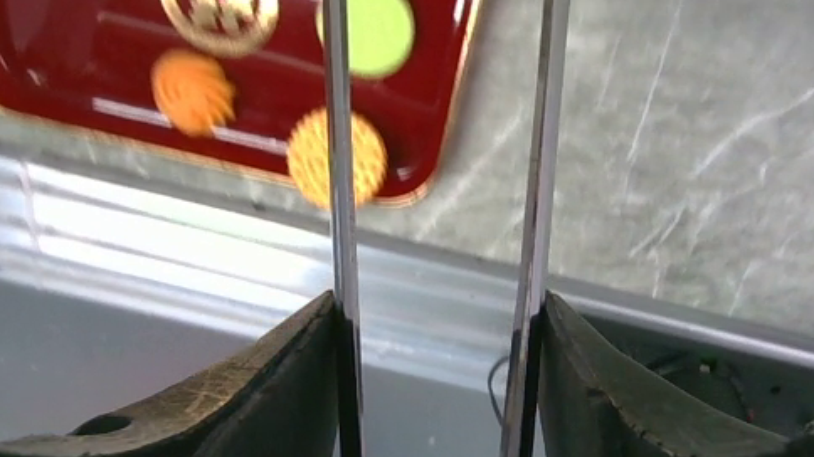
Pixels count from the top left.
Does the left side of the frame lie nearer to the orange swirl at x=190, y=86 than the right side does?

yes

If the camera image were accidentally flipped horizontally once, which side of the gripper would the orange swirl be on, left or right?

right

